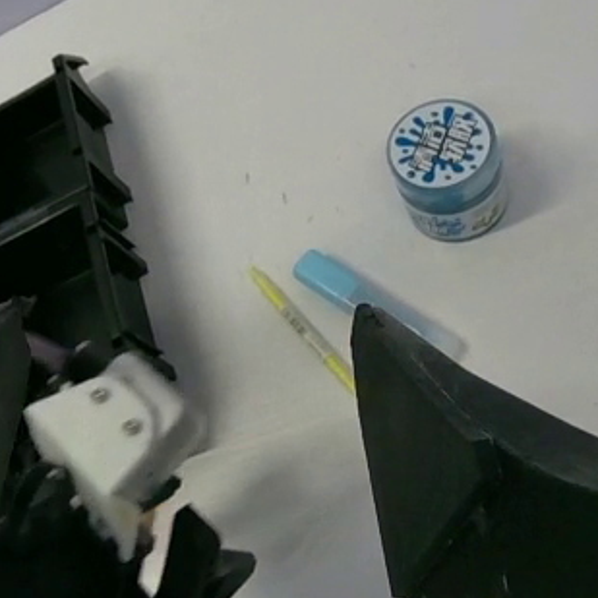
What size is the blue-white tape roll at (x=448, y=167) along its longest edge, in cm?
8.8 centimeters

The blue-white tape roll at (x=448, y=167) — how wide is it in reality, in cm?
6.3 centimeters

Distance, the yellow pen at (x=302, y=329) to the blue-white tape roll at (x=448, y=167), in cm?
14.2 centimeters

